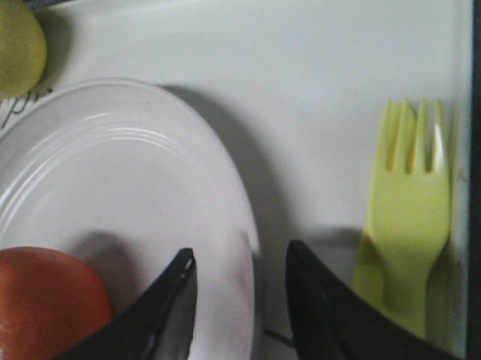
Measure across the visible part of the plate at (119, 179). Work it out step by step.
Physical span ≈ 8.4 cm
Edges: (104, 281), (201, 117)
Span in the image = sqrt((201 - 104)^2 + (281 - 117)^2) = 191 px
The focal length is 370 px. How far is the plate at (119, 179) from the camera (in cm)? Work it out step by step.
Depth = focal length * physical span / span in the image = 370 * 8.4 / 191 = 16.3 cm
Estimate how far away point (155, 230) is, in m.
0.160
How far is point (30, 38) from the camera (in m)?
0.226
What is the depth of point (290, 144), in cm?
14.4
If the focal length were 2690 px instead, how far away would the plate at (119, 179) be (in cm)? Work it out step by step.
Depth = focal length * physical span / span in the image = 2690 * 8.4 / 191 = 118.3 cm
